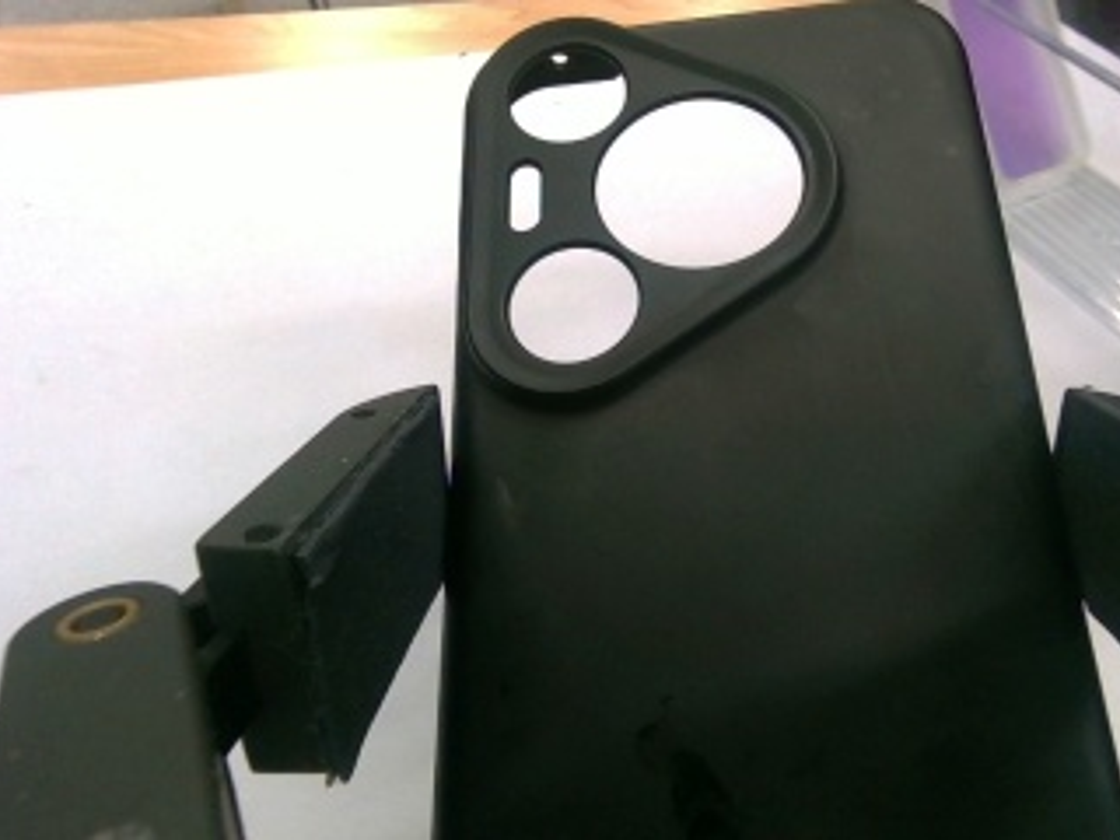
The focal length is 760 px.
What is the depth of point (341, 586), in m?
0.068
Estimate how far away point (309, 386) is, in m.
0.214
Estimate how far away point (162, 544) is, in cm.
17.8
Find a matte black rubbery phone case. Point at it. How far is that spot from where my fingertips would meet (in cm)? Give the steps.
Where the fingertips would meet: at (736, 433), depth ≈ 11.2 cm
Matte black rubbery phone case: at (768, 649), depth ≈ 7.5 cm
Forward = object depth - fingertip depth = 7.5 - 11.2 = -3.7 cm
Right of the fingertips ≈ 0.0 cm
Down from the fingertips ≈ 2.1 cm
Total distance = sqrt(forward^2 + right^2 + down^2) = sqrt((-3.7)^2 + 0.0^2 + 2.1^2) = 4.3 cm
